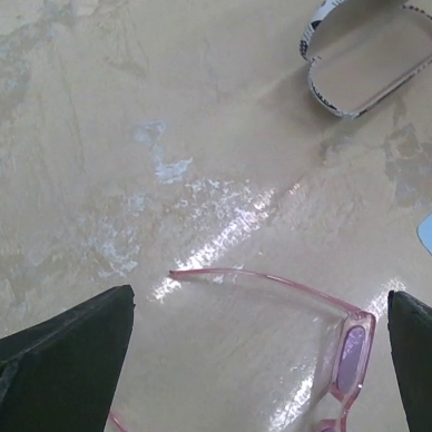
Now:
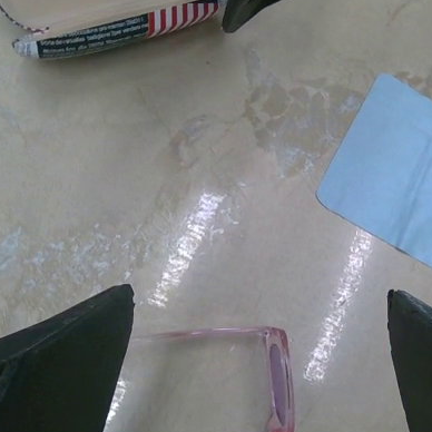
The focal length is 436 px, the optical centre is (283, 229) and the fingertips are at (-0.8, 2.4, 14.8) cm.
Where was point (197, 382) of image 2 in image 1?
[280, 333]
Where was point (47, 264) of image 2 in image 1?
[201, 193]
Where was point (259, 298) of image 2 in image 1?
[349, 290]
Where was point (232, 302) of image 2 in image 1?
[327, 283]
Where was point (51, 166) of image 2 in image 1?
[230, 123]
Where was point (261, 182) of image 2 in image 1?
[378, 201]
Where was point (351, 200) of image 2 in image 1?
out of view
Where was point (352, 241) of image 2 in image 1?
out of view
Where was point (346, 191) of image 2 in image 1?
out of view
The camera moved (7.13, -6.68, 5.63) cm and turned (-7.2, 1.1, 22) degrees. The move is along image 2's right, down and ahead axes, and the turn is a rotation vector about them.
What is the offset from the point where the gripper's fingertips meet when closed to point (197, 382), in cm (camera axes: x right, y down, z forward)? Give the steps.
Same point in image 1: (280, 333)
Lens distortion: small
Corrected for the turn = (280, 333) rotated by (7.2, -1.1, -22) degrees = (300, 273)
Shift in y = 273 − 382 = -109 px
Pixels from centre = 273 − 229 = 44 px
Depth = (focal length × move down − pixels from centre × move ahead) / shift = (436 × (-6.68) − 44 × 5.63) / (-109) = (-2912.48 − 247.72) / (-109) = -3160.2 / (-109) = 29.0 cm
Right of the camera = (x − centre x) × depth / focal length = (197 − 283) × 29.0 / 436 = -5.7 cm
Down from the camera = (y − centre y) × depth / focal length = (382 − 229) × 29.0 / 436 = 10.2 cm
Offset = (right, down, depth) − fingertips = (-5.7, 10.2, 29.0) − (-0.8, 2.4, 14.8) = (-4.9, 7.8, 14.2) cm
Is that point where the fingertips would close? no
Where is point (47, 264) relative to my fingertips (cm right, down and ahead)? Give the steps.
Same point in image 1: (201, 193)
Lens distortion: small
Corrected for the turn = (201, 193) rotated by (7.2, -1.1, -22) degrees = (173, 174)
Shift in x = 173 − 47 = 126 px
Pixels from centre = 173 − 283 = -110 px
Depth = (focal length × move right − pixels from centre × move ahead) / shift = (436 × 7.13 − (-110) × 5.63) / 126 = (3108.68 − (-619.3)) / 126 = 3727.98 / 126 = 29.6 cm
Right of the camera ≈ -16.2 cm
Down from the camera ≈ 2.4 cm
Offset = (right, down, depth) − fingertips = (-16.2, 2.4, 29.6) − (-0.8, 2.4, 14.8) = (-15.4, 0.0, 14.8) cm
Is that point where the fingertips would close? no
